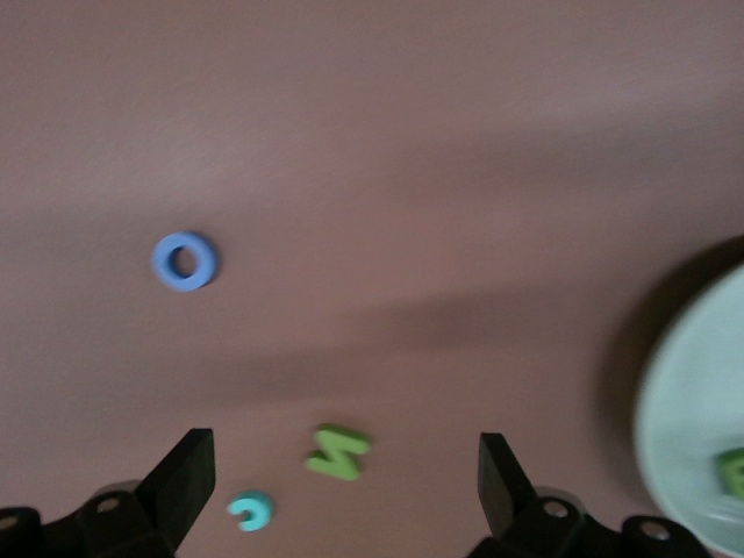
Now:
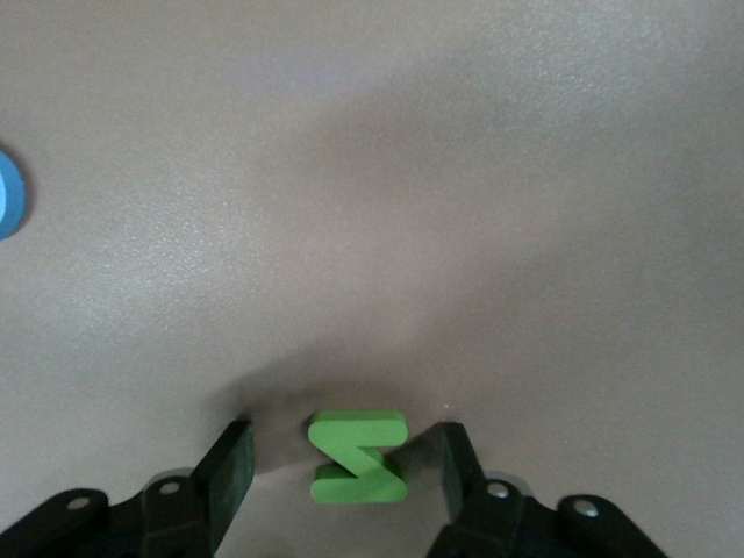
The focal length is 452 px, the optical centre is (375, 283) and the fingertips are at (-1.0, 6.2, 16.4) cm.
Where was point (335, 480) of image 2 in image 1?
[322, 460]
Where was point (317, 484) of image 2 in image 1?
[310, 459]
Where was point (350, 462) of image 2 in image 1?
[332, 455]
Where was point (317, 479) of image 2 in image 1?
[310, 457]
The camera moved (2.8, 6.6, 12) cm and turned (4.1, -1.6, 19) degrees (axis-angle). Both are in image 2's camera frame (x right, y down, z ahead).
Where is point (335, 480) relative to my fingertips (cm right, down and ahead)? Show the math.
Match in image 1: (322, 460)
Lens distortion: small
Without the rotation = (322, 460) rotated by (-4.1, 1.6, -19) degrees = (401, 504)
Shift in x = 401 − 335 = 66 px
Pixels from centre = 401 − 375 = 26 px
Depth = (focal length × move right − pixels from centre × move ahead) / shift = (452 × 2.8 − 26 × 12) / 66 = (1265.6 − 312) / 66 = 953.6 / 66 = 14.4 cm
Right of the camera = (x − centre x) × depth / focal length = (335 − 375) × 14.4 / 452 = -1.3 cm
Down from the camera = (y − centre y) × depth / focal length = (480 − 283) × 14.4 / 452 = 6.3 cm
From the fingertips = (right, down, depth) − fingertips = (-1.3, 6.3, 14.4) − (-1.0, 6.2, 16.4) = (-0.3, 0.1, -2.0) cm
Between the fingers? yes
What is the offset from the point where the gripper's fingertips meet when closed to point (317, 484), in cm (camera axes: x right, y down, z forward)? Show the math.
Match in image 1: (310, 459)
Lens distortion: small
Without the rotation = (310, 459) rotated by (-4.1, 1.6, -19) degrees = (389, 506)
Shift in x = 389 − 317 = 72 px
Pixels from centre = 389 − 375 = 14 px
Depth = (focal length × move right − pixels from centre × move ahead) / shift = (452 × 2.8 − 14 × 12) / 72 = (1265.6 − 168) / 72 = 1097.6 / 72 = 15.2 cm
Right of the camera = (x − centre x) × depth / focal length = (317 − 375) × 15.2 / 452 = -2.0 cm
Down from the camera = (y − centre y) × depth / focal length = (484 − 283) × 15.2 / 452 = 6.8 cm
From the fingertips = (right, down, depth) − fingertips = (-2.0, 6.8, 15.2) − (-1.0, 6.2, 16.4) = (-1.0, 0.6, -1.2) cm
Between the fingers? yes
